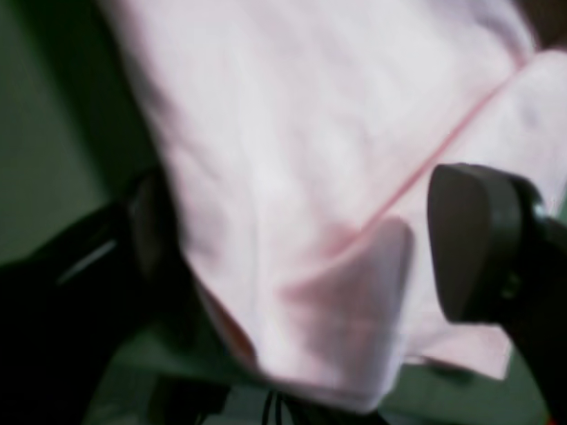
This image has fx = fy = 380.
| depth reading for the point at column 444, row 103 | 14.9 centimetres |
| depth reading for the point at column 400, row 411 | 17.7 centimetres |
| depth reading for the point at column 12, row 225 | 11.0 centimetres |
| depth reading for the point at column 203, row 330 | 13.4 centimetres |
